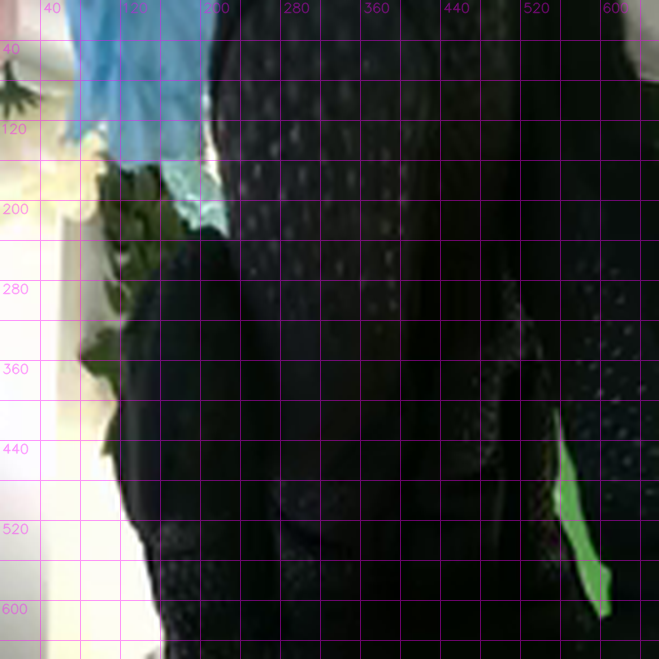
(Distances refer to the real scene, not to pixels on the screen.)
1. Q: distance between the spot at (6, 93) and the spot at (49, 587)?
305.3 cm
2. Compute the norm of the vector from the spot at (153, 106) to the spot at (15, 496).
325.5 cm
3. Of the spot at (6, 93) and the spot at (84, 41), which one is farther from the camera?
the spot at (6, 93)
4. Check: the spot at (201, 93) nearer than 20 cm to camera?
yes
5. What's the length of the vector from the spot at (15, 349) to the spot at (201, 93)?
320.7 cm
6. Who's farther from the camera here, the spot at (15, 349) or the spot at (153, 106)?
the spot at (15, 349)
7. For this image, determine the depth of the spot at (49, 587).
280.1 cm
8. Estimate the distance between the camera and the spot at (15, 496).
282.4 cm
